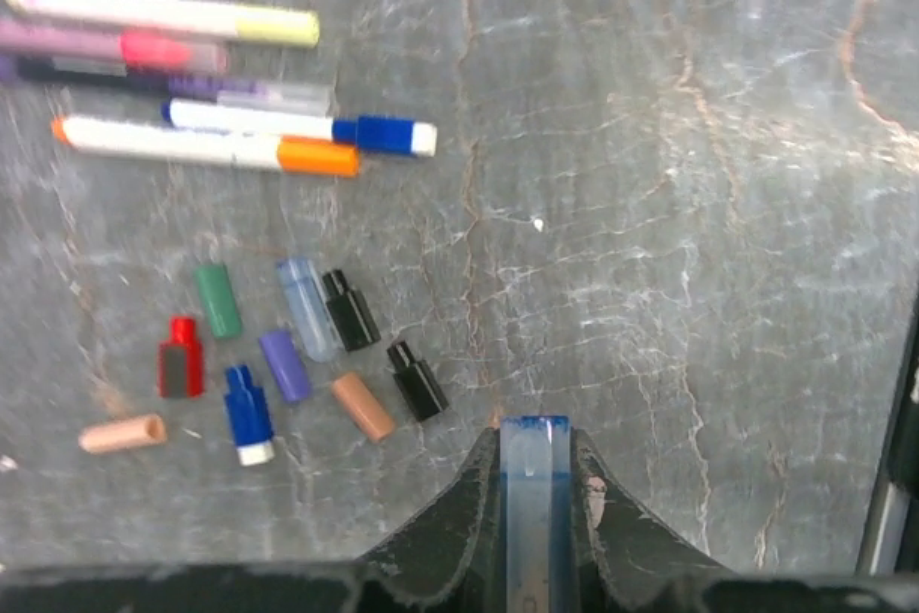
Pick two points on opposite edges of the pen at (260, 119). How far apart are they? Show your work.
True span ≈ 11.1 cm
Opposite edges: (163, 108), (435, 140)
Span in the image = √((435 - 163)² + (140 - 108)²) = 274 px
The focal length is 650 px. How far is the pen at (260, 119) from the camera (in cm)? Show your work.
Depth = focal length · true span / span in the image = 650 · 11.1 / 274 = 26.3 cm
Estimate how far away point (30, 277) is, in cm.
27.6
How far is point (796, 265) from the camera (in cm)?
26.9
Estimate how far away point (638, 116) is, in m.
0.26
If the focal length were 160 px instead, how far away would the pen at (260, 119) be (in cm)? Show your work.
Depth = focal length · true span / span in the image = 160 · 11.1 / 274 = 6.5 cm
